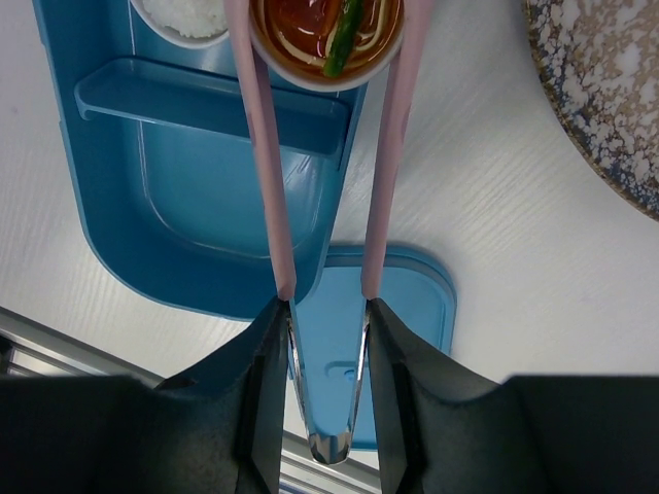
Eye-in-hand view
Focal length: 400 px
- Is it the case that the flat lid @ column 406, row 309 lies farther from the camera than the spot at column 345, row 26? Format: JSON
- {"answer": true}
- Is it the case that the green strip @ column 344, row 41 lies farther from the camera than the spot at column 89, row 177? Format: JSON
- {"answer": false}
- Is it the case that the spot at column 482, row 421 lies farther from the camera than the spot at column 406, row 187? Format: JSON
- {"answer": false}
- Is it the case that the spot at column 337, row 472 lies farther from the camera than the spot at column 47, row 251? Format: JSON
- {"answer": true}
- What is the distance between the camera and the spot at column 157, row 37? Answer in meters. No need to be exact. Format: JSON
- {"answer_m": 0.16}
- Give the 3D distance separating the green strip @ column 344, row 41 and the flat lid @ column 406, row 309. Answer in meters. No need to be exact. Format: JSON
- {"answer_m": 0.16}
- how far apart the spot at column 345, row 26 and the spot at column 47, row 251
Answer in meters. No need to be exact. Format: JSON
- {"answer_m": 0.23}
